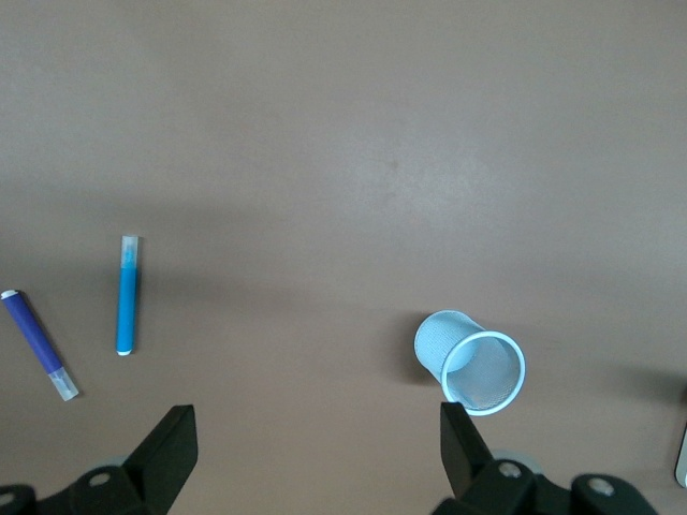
Approach-axis distance from fingertips to the light blue cup, please.
approximately 13 in
Need the left-right offset of the light blue cup wrt the fingertips.
7 in right
